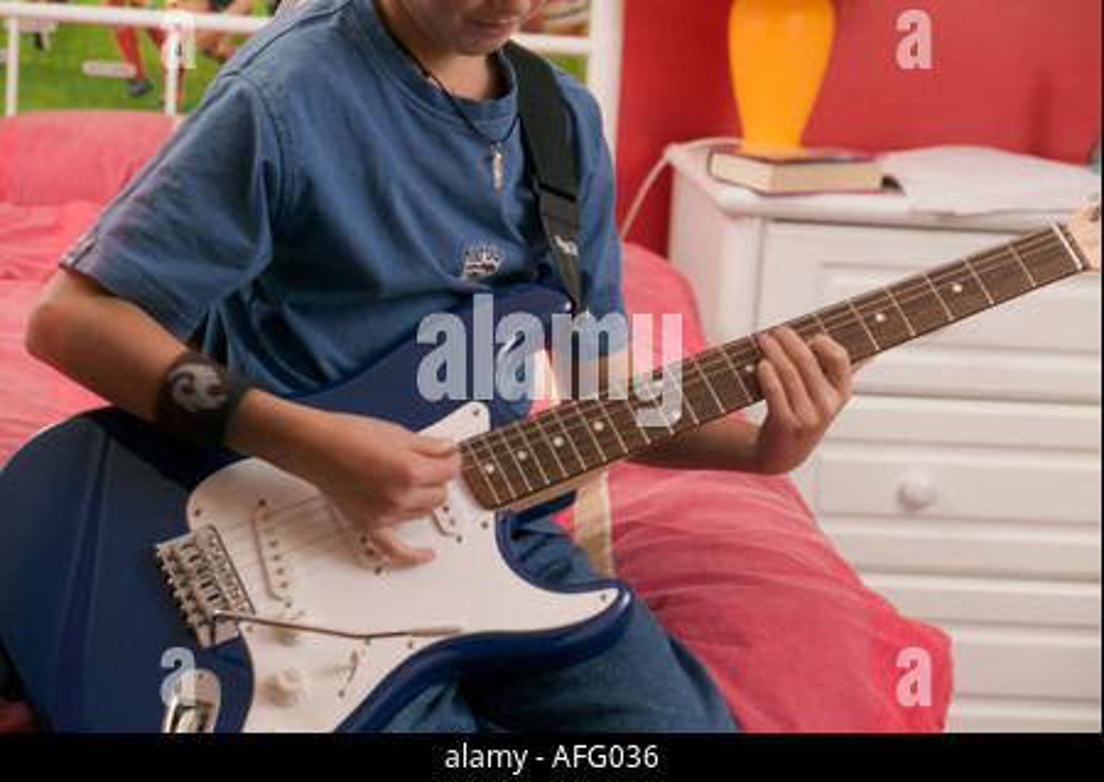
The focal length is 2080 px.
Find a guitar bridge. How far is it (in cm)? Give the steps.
Pixel: (204, 584)
Endpoints: (185, 535), (226, 641)
Apparent span = √((226 − 185)² + (641 − 535)²) = 114 px
Physical span ≈ 7.2 cm
Depth = focal length × physical span ÷ apparent span = 2080 × 7.2 ÷ 114 = 131.4 cm
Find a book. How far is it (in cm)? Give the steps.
Pixel: (798, 170)
Endpoints: (710, 165), (881, 175)
Apparent span = √((881 − 710)² + (175 − 165)²) = 171 px
Physical span ≈ 18.7 cm
Depth = focal length × physical span ÷ apparent span = 2080 × 18.7 ÷ 171 = 227.5 cm
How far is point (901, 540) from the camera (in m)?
2.434
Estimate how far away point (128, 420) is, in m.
1.356
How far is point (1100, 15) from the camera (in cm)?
265.6
